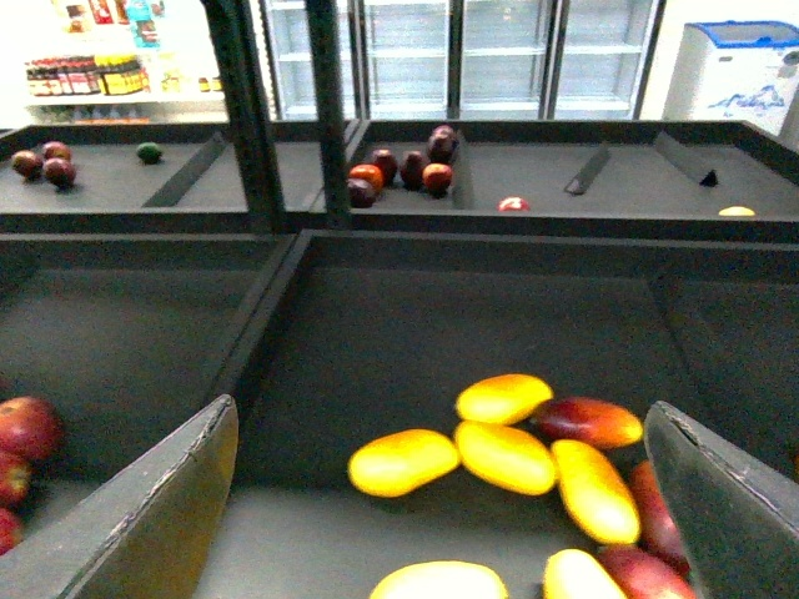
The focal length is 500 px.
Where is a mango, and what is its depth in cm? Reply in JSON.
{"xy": [403, 461], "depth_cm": 53.4}
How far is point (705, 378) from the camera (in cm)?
68.9
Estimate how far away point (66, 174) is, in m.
1.335
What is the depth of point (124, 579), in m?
0.066
